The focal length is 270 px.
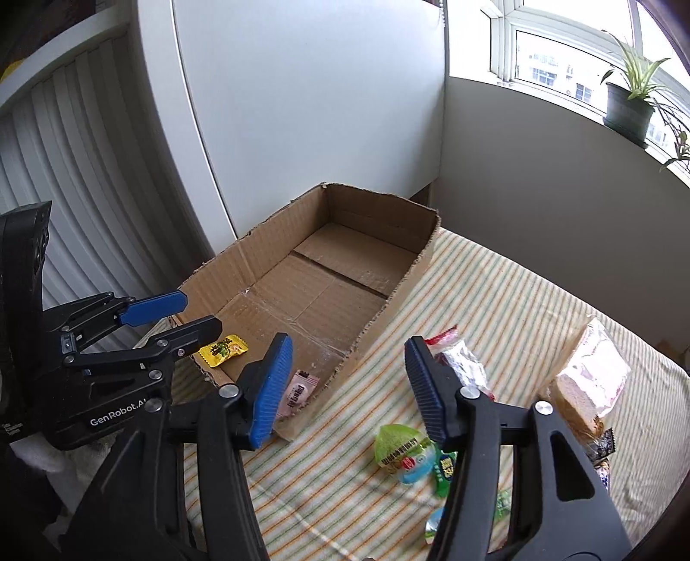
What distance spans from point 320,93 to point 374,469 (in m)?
0.435

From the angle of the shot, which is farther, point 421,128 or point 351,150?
point 421,128

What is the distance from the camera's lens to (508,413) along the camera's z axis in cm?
6.1

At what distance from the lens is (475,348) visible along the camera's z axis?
0.220m

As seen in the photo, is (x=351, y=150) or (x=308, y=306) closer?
(x=308, y=306)

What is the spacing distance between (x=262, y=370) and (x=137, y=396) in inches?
2.46

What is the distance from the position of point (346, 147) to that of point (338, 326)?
30.4 cm

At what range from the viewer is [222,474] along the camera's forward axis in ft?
0.142

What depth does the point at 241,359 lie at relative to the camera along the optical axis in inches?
8.76

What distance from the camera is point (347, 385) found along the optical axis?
20.8cm

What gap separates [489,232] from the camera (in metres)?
0.705

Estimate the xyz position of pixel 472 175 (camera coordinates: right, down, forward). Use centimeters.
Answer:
(34.9, -26.9, 64.3)

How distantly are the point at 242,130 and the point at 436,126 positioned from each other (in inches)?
20.74

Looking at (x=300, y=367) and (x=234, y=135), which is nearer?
(x=300, y=367)

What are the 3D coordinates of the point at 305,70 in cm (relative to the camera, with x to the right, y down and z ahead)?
(-5.6, -26.9, 27.7)

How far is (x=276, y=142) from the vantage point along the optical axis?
1.014ft

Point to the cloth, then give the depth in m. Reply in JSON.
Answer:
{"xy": [496, 292], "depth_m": 0.261}

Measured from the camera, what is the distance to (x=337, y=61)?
30.2cm
